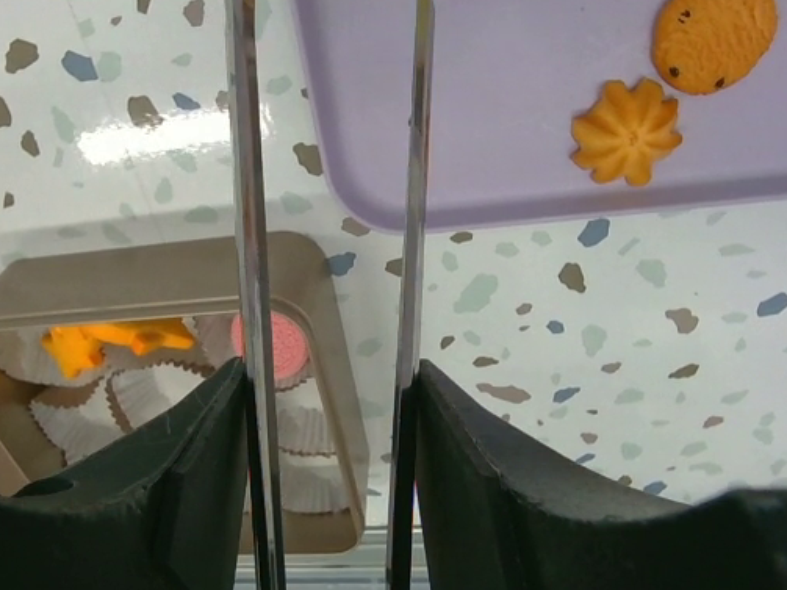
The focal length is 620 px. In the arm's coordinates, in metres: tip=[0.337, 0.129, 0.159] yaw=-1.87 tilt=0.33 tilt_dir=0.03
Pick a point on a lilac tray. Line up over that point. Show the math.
Lilac tray: at (548, 0)
Going straight down, the gripper lands at: (370, 164)
Error right in the image ≈ 0.064 m
Error up in the image ≈ 0.067 m
Image right, in the arm's axes = (cos(yaw), sin(yaw)) = (cos(-1.87), sin(-1.87)) = (-0.295, -0.956)
Image up, in the arm's axes = (-sin(yaw), cos(yaw)) = (0.956, -0.295)
Move = error right · image right + error up · image up = 0.064 · (-0.295, -0.956) + 0.067 · (0.956, -0.295) = (0.045, -0.081) m
Target = tip + move = (0.337, 0.129) + (0.045, -0.081) = (0.382, 0.048) m
Length of the move = √(0.045² + (-0.081)²) = 0.093 m
Already lined up (within 0.02 m)? 0.093 ≥ 0.02, so no
